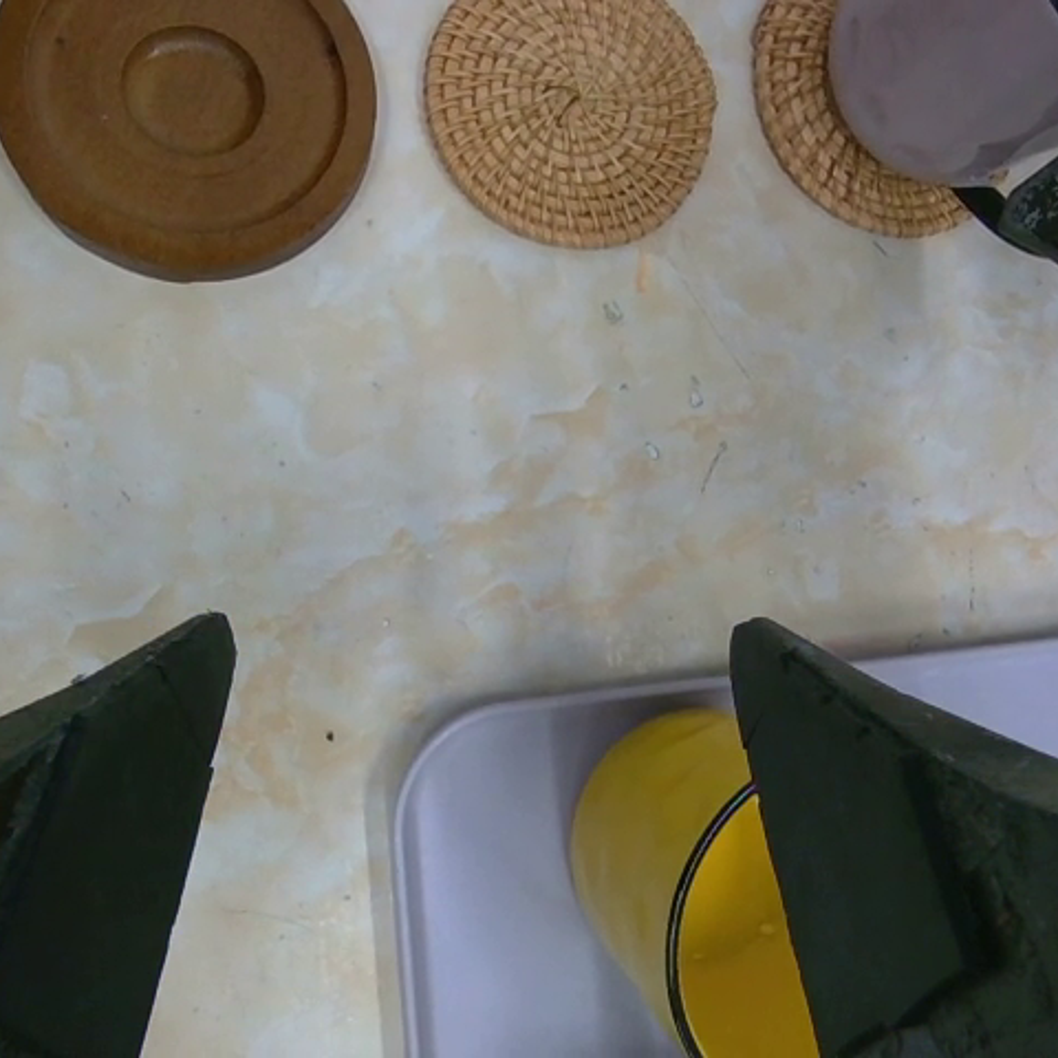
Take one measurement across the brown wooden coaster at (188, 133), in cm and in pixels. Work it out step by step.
True size ~ 10.4 cm
Edges: (1, 139), (371, 139)
Size in pixels = 371 - 1 = 370 px
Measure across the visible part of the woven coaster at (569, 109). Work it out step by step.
True size ~ 9.6 cm
Edges: (428, 124), (710, 124)
Size in pixels = 710 - 428 = 282 px
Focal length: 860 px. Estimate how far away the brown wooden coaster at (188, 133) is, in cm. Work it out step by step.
Depth = focal length * true size / size in pixels = 860 * 10.4 / 370 = 24.2 cm
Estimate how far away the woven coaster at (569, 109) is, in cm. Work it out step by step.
Depth = focal length * true size / size in pixels = 860 * 9.6 / 282 = 29.3 cm
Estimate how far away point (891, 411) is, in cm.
29.9
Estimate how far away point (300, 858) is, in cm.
25.0
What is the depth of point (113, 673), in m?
0.12
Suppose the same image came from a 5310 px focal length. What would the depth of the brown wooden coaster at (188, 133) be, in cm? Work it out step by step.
Depth = focal length * true size / size in pixels = 5310 * 10.4 / 370 = 149.3 cm
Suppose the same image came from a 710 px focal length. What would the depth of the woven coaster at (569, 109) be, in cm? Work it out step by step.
Depth = focal length * true size / size in pixels = 710 * 9.6 / 282 = 24.2 cm
